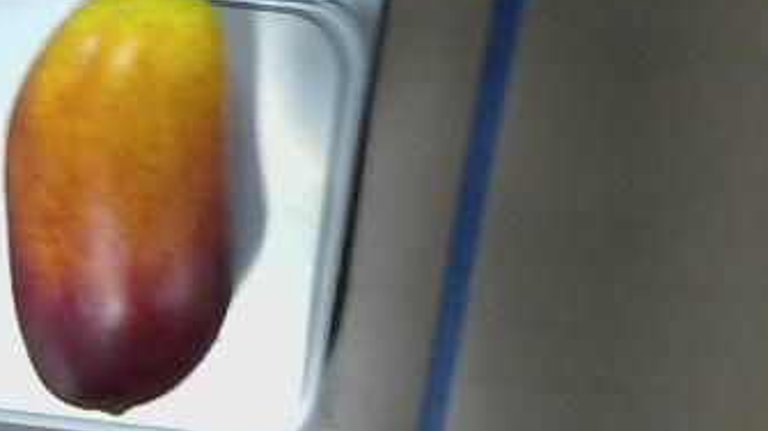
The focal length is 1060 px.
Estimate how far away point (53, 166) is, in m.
0.27
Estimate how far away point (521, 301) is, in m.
0.37
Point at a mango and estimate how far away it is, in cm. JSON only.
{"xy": [115, 140], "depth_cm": 27.3}
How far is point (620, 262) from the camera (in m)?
0.36
